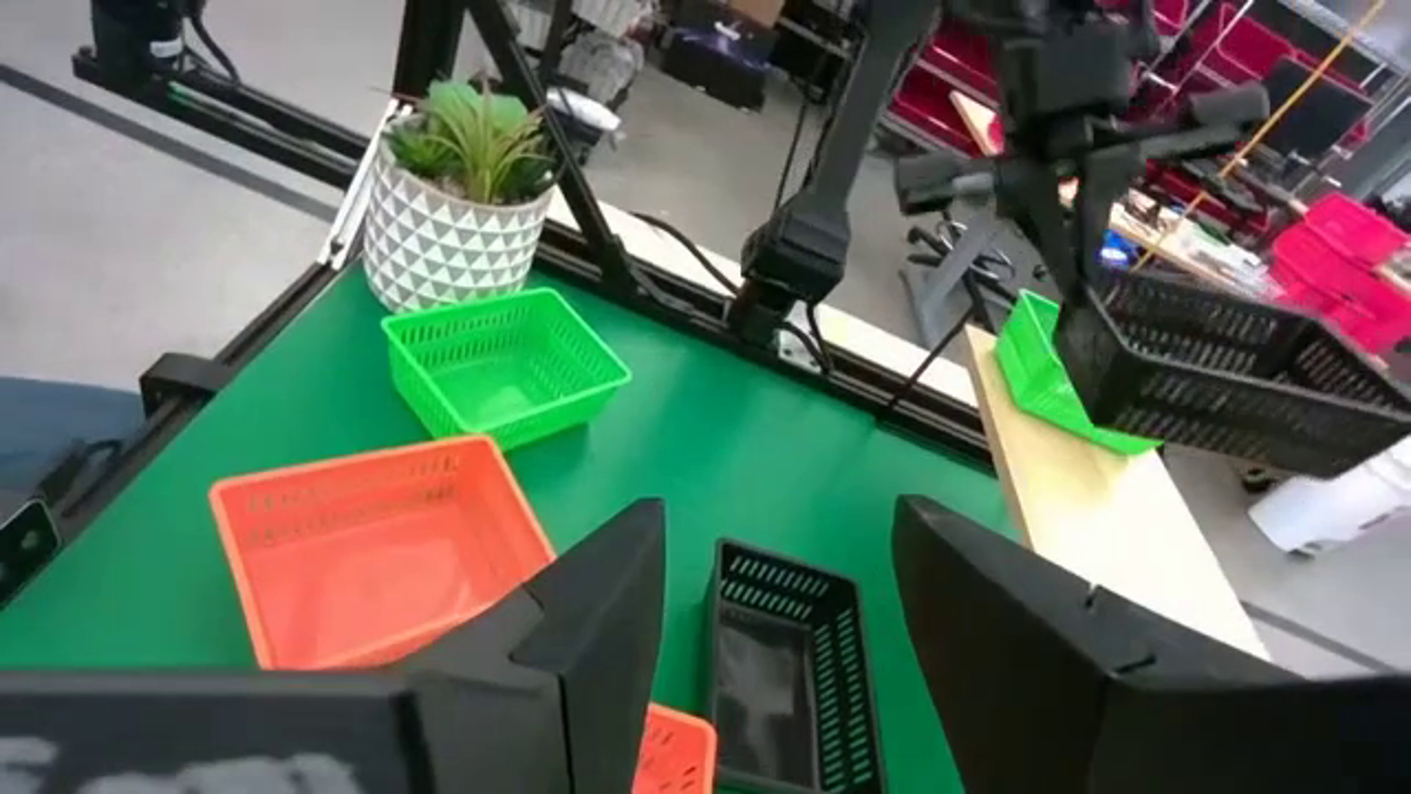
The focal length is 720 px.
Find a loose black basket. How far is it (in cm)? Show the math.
Location: (783, 642)
Endpoints: (711, 666), (869, 666)
Span in the image = 869 - 711 = 158 px
Actual span ≈ 10.2 cm
Depth = focal length * actual span / span in the image = 720 * 10.2 / 158 = 46.5 cm
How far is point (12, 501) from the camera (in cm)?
32.0
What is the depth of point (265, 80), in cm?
233.9
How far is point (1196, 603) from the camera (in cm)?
48.8
